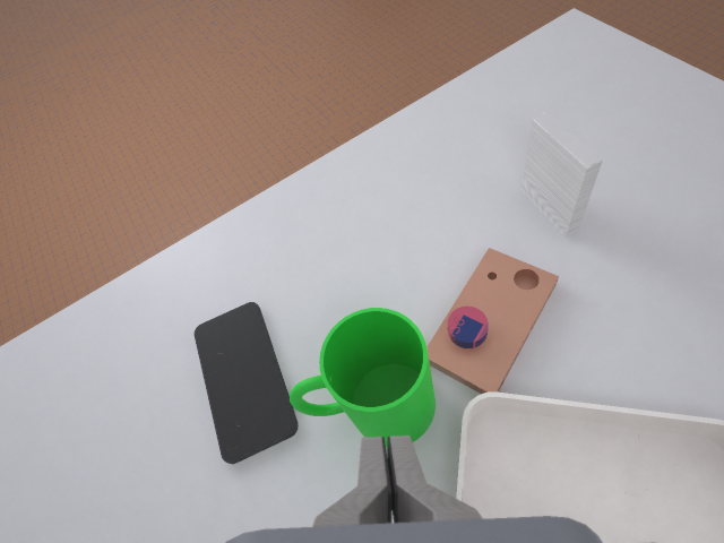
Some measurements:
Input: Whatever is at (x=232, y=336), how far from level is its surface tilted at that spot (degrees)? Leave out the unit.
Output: 0
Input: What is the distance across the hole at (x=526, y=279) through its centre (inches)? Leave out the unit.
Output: 1
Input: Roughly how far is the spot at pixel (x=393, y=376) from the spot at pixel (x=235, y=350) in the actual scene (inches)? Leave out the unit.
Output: 6
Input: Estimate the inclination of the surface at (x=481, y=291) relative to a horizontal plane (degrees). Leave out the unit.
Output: 0
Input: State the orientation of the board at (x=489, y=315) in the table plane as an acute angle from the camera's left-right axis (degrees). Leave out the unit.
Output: 56
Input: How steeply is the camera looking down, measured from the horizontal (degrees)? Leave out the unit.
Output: 57
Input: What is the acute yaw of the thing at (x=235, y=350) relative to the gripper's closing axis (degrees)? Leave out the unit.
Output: 70
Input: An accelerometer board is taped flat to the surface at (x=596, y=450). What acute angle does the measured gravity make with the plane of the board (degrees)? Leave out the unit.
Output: 90
